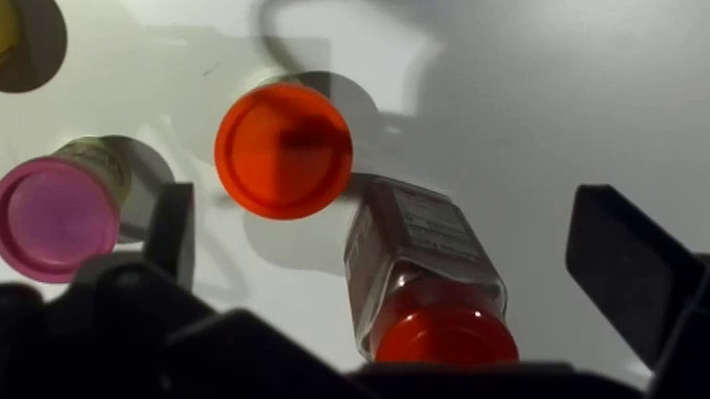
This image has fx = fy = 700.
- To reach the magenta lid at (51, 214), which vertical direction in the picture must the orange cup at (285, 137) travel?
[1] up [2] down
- 2
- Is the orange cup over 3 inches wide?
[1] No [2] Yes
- 1
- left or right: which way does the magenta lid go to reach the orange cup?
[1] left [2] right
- 2
